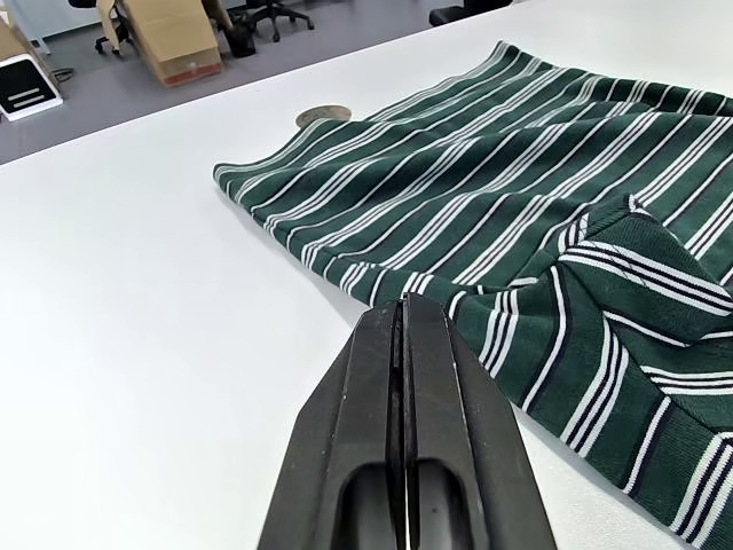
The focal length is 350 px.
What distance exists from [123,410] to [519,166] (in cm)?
29.9

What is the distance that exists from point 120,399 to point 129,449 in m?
0.029

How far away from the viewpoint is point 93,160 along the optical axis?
1.061 ft

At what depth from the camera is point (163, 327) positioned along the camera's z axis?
0.205 metres

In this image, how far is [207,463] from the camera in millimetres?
160

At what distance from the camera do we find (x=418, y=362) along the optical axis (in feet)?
0.218

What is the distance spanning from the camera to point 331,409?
0.203 ft

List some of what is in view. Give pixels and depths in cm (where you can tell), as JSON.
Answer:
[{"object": "cardboard box", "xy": [173, 41]}, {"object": "cloth", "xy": [517, 218], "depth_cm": 22.4}]

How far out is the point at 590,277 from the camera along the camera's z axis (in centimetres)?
14.9

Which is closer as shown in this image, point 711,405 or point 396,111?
point 711,405

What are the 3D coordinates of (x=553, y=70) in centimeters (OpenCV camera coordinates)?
(18.9, -23.5, 36.9)

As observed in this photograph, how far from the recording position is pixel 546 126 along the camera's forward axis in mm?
277

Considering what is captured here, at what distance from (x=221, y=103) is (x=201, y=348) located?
0.310 m

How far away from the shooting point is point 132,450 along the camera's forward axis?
164 millimetres

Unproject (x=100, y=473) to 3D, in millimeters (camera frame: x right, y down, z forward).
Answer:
(-127, 84, 159)

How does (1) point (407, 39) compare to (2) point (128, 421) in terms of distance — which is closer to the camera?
(2) point (128, 421)

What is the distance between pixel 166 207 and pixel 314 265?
0.491 ft

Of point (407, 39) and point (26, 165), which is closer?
point (26, 165)
